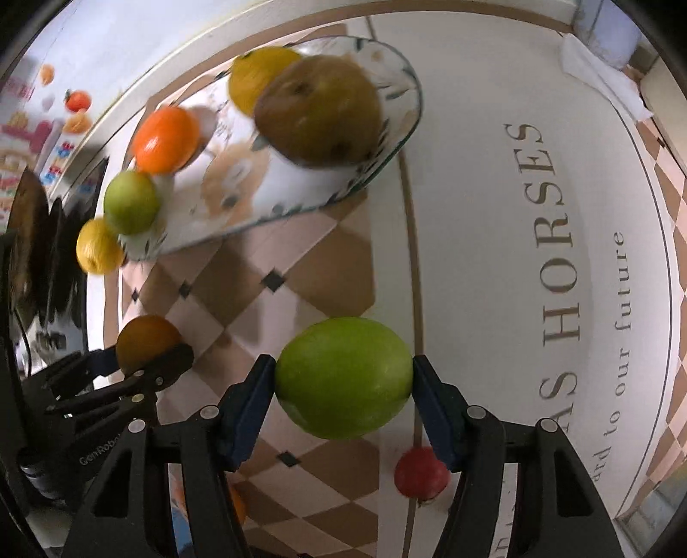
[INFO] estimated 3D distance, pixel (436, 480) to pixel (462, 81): 0.26 m
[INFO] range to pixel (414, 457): 0.12 m
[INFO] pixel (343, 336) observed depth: 0.10 m
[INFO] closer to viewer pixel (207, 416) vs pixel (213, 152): Pixel (207, 416)
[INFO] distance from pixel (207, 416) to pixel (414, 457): 0.10 m
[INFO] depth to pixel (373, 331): 0.10 m
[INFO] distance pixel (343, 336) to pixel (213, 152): 0.18 m
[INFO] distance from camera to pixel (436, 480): 0.11 m
